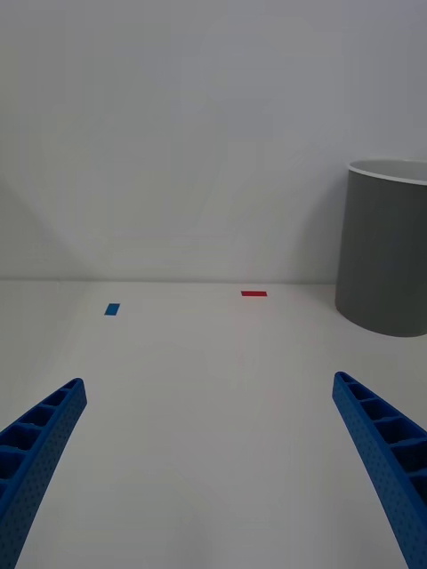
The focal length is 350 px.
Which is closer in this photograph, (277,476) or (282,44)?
(277,476)

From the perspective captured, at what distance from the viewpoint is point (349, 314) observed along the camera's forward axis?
0.557 metres

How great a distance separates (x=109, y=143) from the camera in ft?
1.789

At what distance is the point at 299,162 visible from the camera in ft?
1.887

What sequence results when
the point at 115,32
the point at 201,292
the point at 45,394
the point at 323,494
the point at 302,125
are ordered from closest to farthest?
the point at 323,494, the point at 45,394, the point at 115,32, the point at 302,125, the point at 201,292

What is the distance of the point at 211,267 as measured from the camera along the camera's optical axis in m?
0.652

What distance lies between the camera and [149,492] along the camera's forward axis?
0.980 feet

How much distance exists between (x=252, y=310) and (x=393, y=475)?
477 millimetres

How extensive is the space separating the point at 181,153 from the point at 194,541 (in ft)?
1.652

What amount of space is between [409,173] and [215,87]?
1.129 feet

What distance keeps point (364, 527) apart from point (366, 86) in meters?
0.574

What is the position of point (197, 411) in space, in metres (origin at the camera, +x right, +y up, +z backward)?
(-0.015, -0.136, -0.379)

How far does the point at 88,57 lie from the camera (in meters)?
0.492

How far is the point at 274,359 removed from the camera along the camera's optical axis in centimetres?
46.2

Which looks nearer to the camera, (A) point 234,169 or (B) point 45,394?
(B) point 45,394

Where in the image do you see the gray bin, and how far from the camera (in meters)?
(385, 250), 0.462 meters

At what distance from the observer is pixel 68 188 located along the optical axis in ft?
1.886

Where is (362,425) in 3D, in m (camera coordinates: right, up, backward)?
(0.053, -0.049, -0.122)
